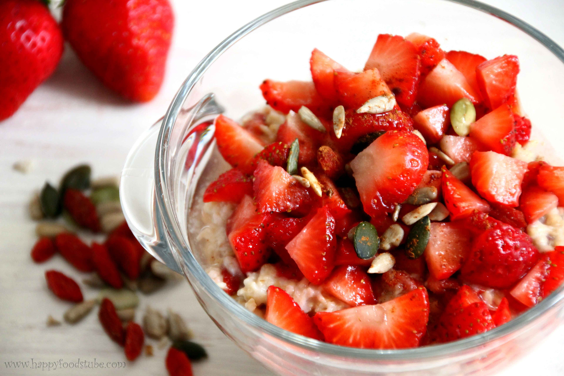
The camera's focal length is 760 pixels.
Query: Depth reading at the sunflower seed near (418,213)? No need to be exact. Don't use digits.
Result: twenty-one centimetres
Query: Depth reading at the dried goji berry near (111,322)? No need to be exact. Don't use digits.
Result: twenty-five centimetres
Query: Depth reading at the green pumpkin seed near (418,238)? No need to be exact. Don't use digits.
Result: twenty-one centimetres
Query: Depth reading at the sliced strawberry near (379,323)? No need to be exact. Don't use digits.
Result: nineteen centimetres
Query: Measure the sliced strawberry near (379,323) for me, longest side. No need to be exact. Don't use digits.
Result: three centimetres
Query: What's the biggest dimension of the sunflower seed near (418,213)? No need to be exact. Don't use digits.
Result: one centimetre
